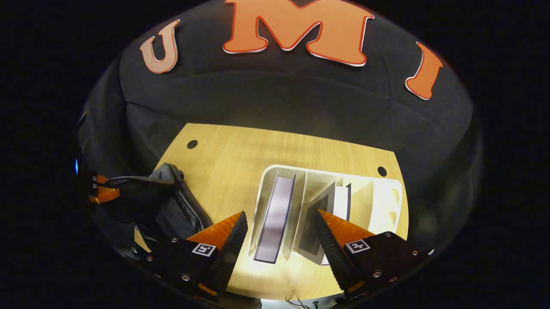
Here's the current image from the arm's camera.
Report the depth value at pixel [289, 159]. No need to be exact.
Roughly 20 inches.
closest to cam between pixel [267, 158] and pixel [372, 238]?
Pixel [372, 238].
Give the depth of pixel [358, 104] relative to the camera. No need to be exact.
Roughly 14 inches.
Looking at this photo, what's the depth of pixel [307, 141]? No need to be exact.
Roughly 22 inches.
How far do you reckon pixel [289, 159] is from pixel [368, 175]? No need to be exact.
Roughly 13 inches.
